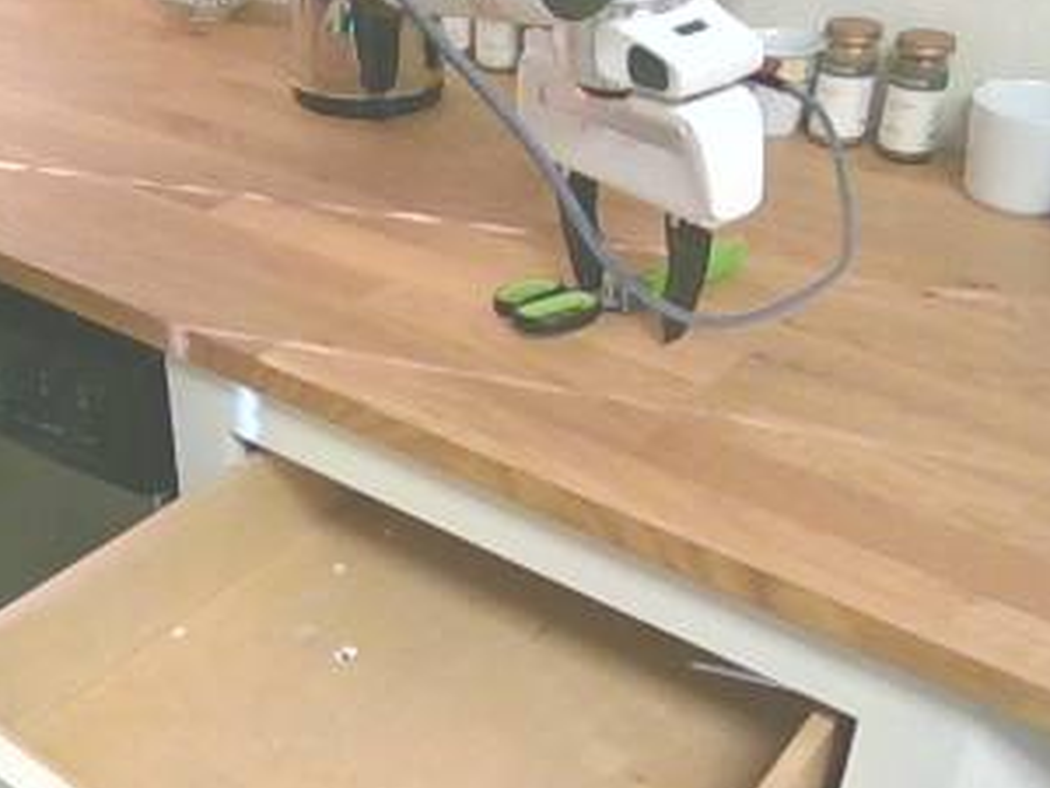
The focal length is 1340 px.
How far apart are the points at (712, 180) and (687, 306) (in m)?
0.116
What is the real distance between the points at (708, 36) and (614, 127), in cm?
8.9
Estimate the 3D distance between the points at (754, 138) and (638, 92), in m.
0.070
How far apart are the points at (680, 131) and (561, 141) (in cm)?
11.8
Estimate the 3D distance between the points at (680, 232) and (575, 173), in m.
0.104
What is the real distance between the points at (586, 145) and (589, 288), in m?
0.114
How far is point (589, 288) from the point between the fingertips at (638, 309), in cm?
4.2
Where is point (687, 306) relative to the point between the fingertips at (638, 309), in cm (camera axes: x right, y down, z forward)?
2.0, 0.2, -5.2
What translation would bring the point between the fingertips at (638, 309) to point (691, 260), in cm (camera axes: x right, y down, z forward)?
1.6, -2.4, -7.6
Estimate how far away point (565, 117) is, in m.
0.861
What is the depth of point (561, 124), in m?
0.867
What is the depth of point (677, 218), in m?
0.809
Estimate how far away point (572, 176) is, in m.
0.891
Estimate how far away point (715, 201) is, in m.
0.760
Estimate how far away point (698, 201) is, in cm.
77.4
